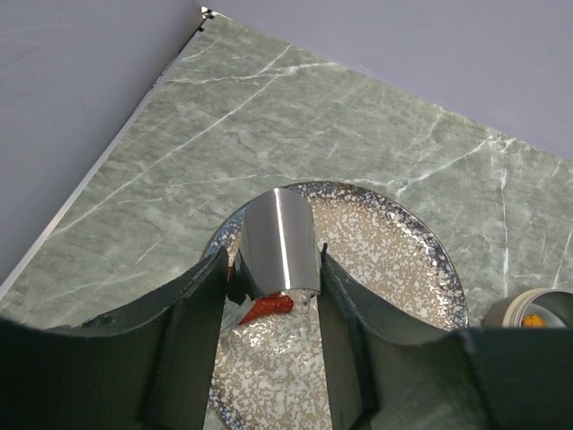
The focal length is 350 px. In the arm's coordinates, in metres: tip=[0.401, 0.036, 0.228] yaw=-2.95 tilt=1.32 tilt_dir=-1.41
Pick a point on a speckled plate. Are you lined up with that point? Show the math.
Speckled plate: at (403, 260)
Spot straight below the gripper: (271, 258)
Offset right in the image ≈ 0.160 m
Offset up in the image ≈ 0.071 m
Image right, in the arm's axes = (cos(yaw), sin(yaw)) = (cos(-2.95), sin(-2.95)) = (-0.982, -0.190)
Image up, in the arm's axes = (-sin(yaw), cos(yaw)) = (0.190, -0.982)
Move = offset right × image right + offset up × image up = 0.160 × (-0.982, -0.190) + 0.071 × (0.190, -0.982) = (-0.144, -0.100) m
Target = tip + move = (0.401, 0.036) + (-0.144, -0.100) = (0.257, -0.064) m
Length of the move = √((-0.144)² + (-0.100)²) = 0.175 m
Lined up (within 0.02 m)? 0.175 ≥ 0.02, so no
